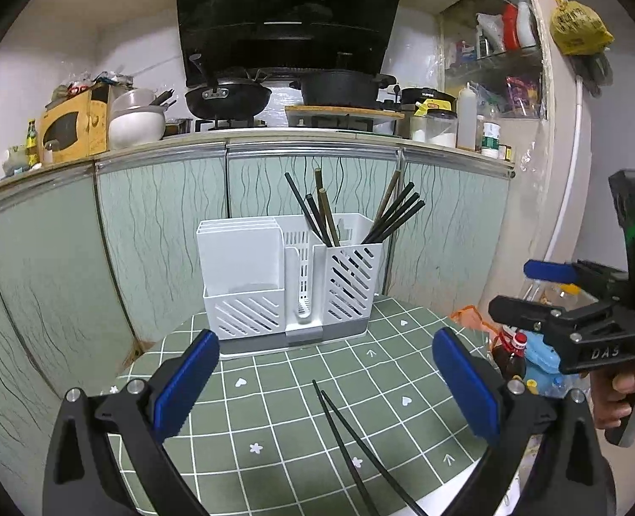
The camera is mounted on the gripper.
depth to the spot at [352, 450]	8.9 in
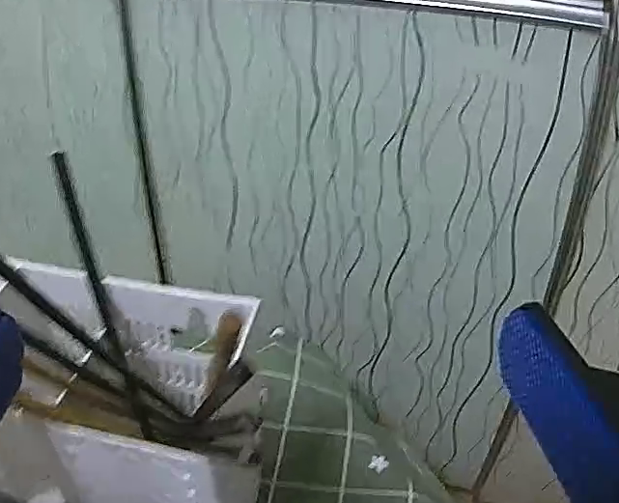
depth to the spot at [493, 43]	17.0 in
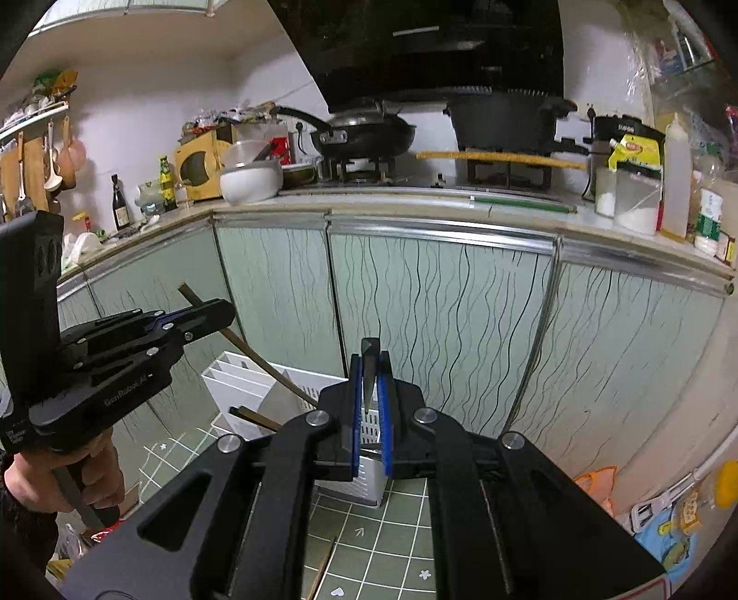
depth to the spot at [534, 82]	22.4 in
